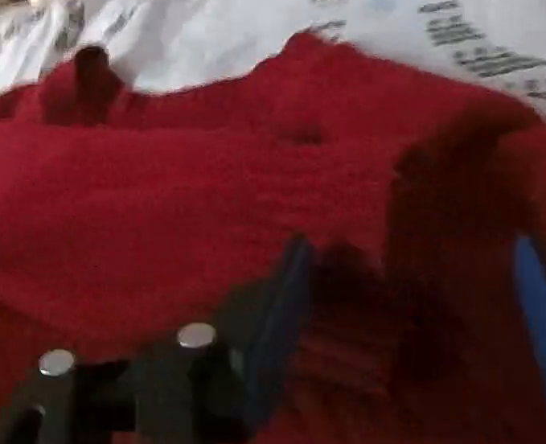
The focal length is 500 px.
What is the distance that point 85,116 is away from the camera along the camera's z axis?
24.8 centimetres

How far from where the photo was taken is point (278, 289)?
102mm

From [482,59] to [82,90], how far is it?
8.22 inches

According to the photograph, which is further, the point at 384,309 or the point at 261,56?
the point at 261,56

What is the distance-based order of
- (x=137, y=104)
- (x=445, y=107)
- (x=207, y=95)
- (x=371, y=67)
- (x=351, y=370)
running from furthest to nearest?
(x=137, y=104) > (x=207, y=95) > (x=371, y=67) > (x=445, y=107) > (x=351, y=370)

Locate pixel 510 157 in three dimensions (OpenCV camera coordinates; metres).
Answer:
(0.069, -0.018, 0.133)

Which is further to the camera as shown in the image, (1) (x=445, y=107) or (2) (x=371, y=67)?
(2) (x=371, y=67)

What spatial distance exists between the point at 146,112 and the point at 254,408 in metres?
0.186

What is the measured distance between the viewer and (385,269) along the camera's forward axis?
117mm

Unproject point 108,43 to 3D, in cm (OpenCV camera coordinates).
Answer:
(-11.0, -10.4, 29.0)

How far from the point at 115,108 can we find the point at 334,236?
6.75 inches

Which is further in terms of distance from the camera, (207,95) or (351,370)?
(207,95)

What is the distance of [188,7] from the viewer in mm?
286

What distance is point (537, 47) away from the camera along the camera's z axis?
176 millimetres

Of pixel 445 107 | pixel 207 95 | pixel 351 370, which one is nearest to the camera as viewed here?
pixel 351 370

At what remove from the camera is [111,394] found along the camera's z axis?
0.083 metres

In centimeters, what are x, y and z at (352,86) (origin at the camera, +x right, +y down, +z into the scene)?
(2.8, -4.8, 17.1)

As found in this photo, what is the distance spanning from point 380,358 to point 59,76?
237 millimetres

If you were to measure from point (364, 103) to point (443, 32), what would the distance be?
7.5 cm

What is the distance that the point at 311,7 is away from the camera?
245 millimetres

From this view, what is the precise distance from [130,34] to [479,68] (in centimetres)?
20.9

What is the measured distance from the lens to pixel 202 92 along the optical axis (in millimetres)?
226

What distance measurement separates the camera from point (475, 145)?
0.138 m
